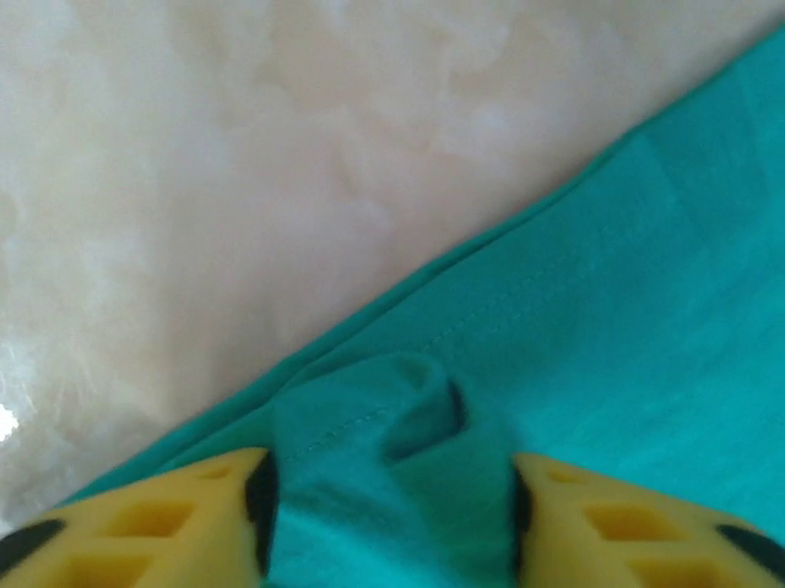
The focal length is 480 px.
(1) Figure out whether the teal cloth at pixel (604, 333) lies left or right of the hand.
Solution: Right.
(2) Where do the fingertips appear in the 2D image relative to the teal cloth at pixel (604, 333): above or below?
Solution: In the 2D image, the fingertips are below the teal cloth at pixel (604, 333).
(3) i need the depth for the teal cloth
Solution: That's 0.11 m.
